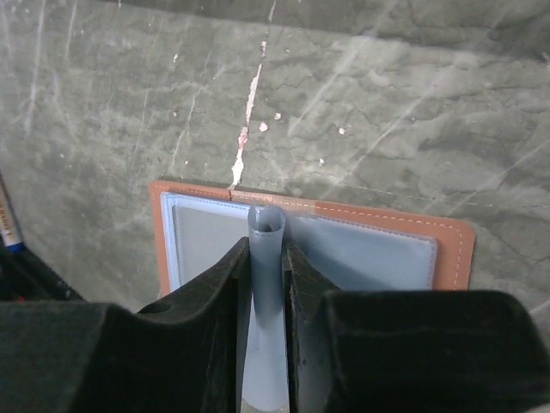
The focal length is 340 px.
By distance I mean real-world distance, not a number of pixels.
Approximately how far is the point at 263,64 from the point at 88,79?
0.127m

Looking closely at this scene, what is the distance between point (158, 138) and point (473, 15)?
0.150 metres

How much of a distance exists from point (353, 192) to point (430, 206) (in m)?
0.028

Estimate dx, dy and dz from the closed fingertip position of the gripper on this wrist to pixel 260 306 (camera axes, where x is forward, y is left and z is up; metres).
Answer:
(0.005, 0.006, -0.030)

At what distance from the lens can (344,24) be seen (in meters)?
0.118

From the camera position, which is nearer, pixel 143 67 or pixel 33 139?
pixel 143 67

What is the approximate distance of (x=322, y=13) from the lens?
121 mm

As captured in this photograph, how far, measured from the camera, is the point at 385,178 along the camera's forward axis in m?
0.125

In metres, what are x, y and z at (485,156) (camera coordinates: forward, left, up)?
(0.106, -0.065, 0.015)

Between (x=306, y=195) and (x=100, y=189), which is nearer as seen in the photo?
(x=306, y=195)

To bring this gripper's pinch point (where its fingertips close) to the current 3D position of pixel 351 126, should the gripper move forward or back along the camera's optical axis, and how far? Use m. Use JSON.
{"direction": "back", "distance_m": 0.023}

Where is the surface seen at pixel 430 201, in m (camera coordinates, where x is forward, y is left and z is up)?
(0.118, -0.053, 0.001)

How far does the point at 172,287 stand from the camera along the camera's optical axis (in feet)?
0.679

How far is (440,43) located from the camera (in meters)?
0.105

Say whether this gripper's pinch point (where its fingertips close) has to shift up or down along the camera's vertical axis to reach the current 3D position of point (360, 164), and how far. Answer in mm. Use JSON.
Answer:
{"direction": "up", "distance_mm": 32}

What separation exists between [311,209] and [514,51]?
0.281ft

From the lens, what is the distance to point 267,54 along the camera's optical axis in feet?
0.448

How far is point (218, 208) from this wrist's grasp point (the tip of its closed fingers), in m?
0.037

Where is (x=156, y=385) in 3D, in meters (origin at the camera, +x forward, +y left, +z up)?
(0.045, 0.017, -0.025)

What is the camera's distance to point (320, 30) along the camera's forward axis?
0.123 meters

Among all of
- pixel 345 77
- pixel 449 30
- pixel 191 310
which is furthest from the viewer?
pixel 345 77

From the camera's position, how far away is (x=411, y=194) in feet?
0.398

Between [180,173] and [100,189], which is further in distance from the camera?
[100,189]

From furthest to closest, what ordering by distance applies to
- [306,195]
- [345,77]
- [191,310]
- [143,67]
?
1. [143,67]
2. [306,195]
3. [345,77]
4. [191,310]

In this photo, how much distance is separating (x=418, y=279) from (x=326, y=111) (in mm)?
73

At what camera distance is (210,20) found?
0.479 feet

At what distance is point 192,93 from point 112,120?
6.9 cm
